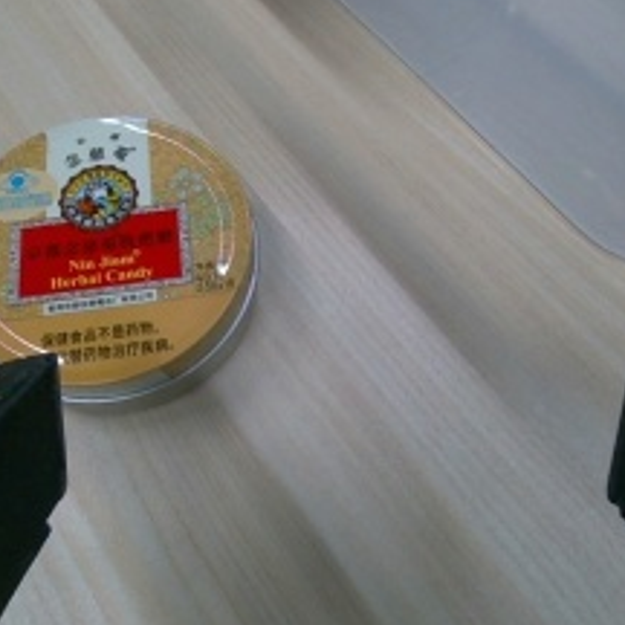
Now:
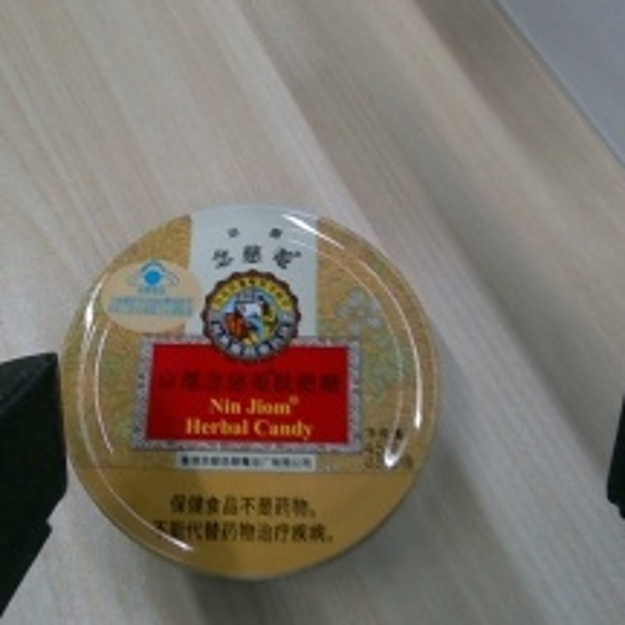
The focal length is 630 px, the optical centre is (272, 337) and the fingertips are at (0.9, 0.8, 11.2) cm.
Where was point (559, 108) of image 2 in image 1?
[359, 37]
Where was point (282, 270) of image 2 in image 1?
[121, 162]
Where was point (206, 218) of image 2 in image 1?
[58, 133]
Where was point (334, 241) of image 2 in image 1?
[161, 136]
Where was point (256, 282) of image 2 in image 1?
[101, 173]
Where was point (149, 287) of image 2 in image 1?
[14, 189]
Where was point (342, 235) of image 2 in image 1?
[169, 130]
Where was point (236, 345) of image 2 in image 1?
[88, 220]
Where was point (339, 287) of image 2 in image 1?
[168, 168]
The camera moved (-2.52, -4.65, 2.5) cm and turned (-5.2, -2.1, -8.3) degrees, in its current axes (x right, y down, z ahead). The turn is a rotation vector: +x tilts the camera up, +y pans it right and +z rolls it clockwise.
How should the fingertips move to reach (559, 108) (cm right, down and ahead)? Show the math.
In image 1: (359, 37)
Lens distortion: small
Without the rotation = (359, 37) rotated by (5.2, 2.1, 8.3) degrees = (437, -20)
Disparity in y = -20 - 108 = -128 px
Pixels from centre = -20 - 337 = -357 px
Depth = (focal length * move down - pixels from centre * move ahead) / disparity = (630 * (-4.65) - (-357) * 2.5) / (-128) = (-2929.5 - (-892.5)) / (-128) = -2037 / (-128) = 15.9 cm
Right of the camera = (x - centre x) * depth / focal length = (559 - 272) * 15.9 / 630 = 7.2 cm
Down from the camera = (y - centre y) * depth / focal length = (108 - 337) * 15.9 / 630 = -5.8 cm
From the fingertips = (right, down, depth) - fingertips = (7.2, -5.8, 15.9) - (0.9, 0.8, 11.2) = (6.3, -6.6, 4.7) cm
Between the fingers? no
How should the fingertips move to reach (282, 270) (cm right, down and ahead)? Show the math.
In image 1: (121, 162)
Lens distortion: small
Without the rotation = (121, 162) rotated by (5.2, 2.1, 8.3) degrees = (172, 81)
Disparity in y = 81 - 270 = -189 px
Pixels from centre = 81 - 337 = -256 px
Depth = (focal length * move down - pixels from centre * move ahead) / disparity = (630 * (-4.65) - (-256) * 2.5) / (-189) = (-2929.5 - (-640)) / (-189) = -2289.5 / (-189) = 12.1 cm
Right of the camera = (x - centre x) * depth / focal length = (282 - 272) * 12.1 / 630 = 0.2 cm
Down from the camera = (y - centre y) * depth / focal length = (270 - 337) * 12.1 / 630 = -1.3 cm
From the fingertips = (right, down, depth) - fingertips = (0.2, -1.3, 12.1) - (0.9, 0.8, 11.2) = (-0.7, -2.1, 0.9) cm
Between the fingers? maybe
